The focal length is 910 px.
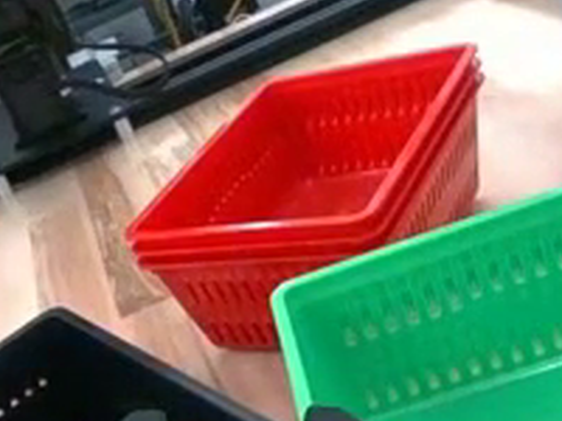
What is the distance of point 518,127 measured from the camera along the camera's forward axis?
1.769ft

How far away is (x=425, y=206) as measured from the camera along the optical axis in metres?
0.393

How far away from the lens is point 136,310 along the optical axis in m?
0.493

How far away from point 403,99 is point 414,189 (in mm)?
98

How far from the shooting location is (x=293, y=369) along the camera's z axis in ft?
0.833

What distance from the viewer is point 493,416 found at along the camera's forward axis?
0.314 m

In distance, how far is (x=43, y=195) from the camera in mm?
716

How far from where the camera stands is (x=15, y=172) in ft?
2.456

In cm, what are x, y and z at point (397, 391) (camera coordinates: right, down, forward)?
(4.0, 6.4, 32.4)

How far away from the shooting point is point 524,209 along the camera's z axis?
302 millimetres

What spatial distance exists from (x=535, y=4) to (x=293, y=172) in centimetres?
30.8

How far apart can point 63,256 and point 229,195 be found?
0.618ft

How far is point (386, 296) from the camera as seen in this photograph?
1.007ft

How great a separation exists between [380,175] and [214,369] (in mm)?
139

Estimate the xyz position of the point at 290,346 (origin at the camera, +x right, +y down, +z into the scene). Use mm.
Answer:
(2, 40, 262)

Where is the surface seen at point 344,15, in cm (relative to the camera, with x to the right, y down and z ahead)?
(5.2, -17.3, 84.8)
